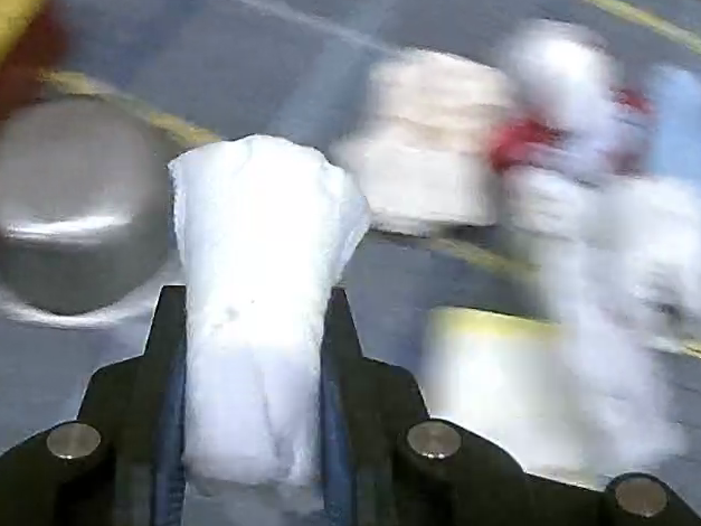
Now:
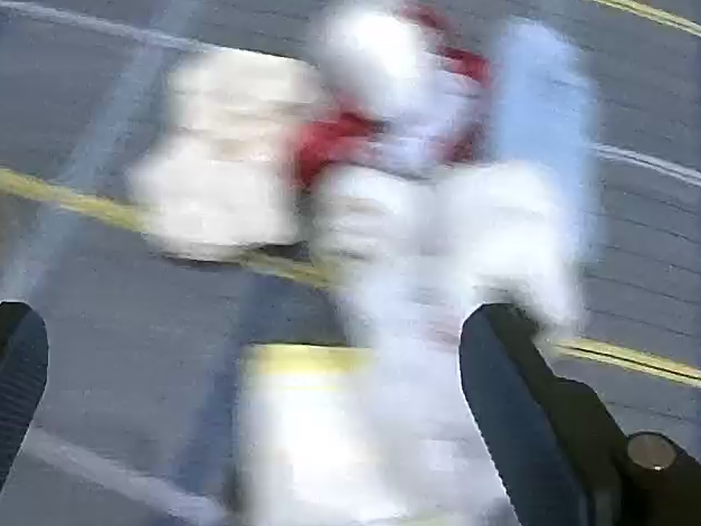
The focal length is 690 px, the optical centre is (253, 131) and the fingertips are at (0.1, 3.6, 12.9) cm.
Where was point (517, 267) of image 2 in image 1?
[675, 268]
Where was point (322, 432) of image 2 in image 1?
[502, 388]
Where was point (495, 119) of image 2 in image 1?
[653, 145]
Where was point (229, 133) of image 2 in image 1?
[430, 123]
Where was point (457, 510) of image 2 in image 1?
[629, 462]
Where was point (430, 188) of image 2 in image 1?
[600, 194]
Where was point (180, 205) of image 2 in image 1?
[383, 180]
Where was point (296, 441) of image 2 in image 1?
[476, 395]
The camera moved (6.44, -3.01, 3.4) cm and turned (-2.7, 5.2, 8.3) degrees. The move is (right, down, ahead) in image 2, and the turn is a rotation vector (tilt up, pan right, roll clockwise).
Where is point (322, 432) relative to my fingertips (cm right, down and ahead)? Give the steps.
In image 1: (502, 388)
Lens distortion: too large to triangulate
Estimated depth ≈ 23.3 cm
Right of the camera ≈ 2.5 cm
Down from the camera ≈ 10.9 cm
From the fingertips = (right, down, depth) − fingertips = (2.5, 10.9, 23.3) − (0.1, 3.6, 12.9) = (2.4, 7.3, 10.4) cm
Between the fingers? no
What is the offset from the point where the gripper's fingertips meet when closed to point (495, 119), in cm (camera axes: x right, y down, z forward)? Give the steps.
In image 1: (653, 145)
Lens distortion: too large to triangulate
Estimated depth ≈ 29.5 cm
Right of the camera ≈ 10.8 cm
Down from the camera ≈ -0.6 cm
From the fingertips = (right, down, depth) − fingertips = (10.8, -0.6, 29.5) − (0.1, 3.6, 12.9) = (10.7, -4.2, 16.6) cm
Between the fingers? no
